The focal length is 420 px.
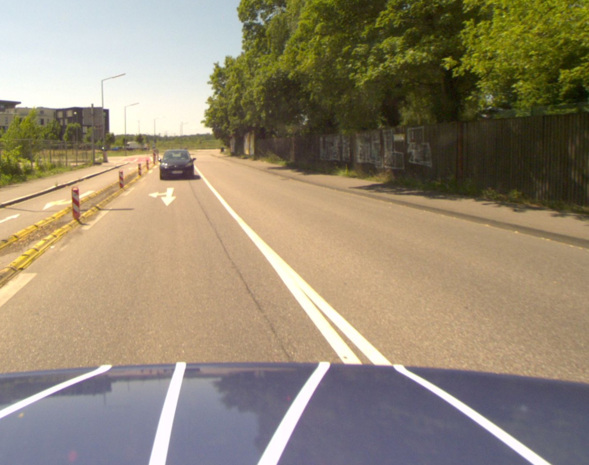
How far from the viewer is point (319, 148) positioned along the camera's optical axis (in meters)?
24.6

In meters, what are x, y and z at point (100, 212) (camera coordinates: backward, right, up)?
(-10.32, -5.03, 0.41)

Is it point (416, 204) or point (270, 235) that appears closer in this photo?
point (270, 235)

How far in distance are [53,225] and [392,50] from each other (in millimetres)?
10045

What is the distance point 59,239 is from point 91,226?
1616 millimetres

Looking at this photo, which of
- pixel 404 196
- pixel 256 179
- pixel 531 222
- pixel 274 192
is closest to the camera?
pixel 531 222

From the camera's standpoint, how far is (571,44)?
7.78 m

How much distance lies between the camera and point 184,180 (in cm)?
1974

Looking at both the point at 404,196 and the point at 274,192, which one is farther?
the point at 274,192

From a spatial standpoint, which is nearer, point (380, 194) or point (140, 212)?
point (140, 212)

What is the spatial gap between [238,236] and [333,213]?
3827 mm

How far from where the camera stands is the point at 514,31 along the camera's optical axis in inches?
319

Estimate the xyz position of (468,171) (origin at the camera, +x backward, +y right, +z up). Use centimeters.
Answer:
(-1364, 468, 183)

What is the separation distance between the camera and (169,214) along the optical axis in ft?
33.5

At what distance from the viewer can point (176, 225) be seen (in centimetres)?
896

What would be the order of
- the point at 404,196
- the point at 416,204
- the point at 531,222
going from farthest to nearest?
the point at 404,196 → the point at 416,204 → the point at 531,222

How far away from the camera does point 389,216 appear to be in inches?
437

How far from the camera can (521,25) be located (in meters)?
9.05

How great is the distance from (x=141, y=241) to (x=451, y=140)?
10.3 meters

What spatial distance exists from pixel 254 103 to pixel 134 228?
1561 centimetres

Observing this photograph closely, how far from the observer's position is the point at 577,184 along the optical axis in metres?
10.9

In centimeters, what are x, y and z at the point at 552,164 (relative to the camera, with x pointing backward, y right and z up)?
(-1140, 559, 168)

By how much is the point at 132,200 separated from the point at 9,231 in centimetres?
508
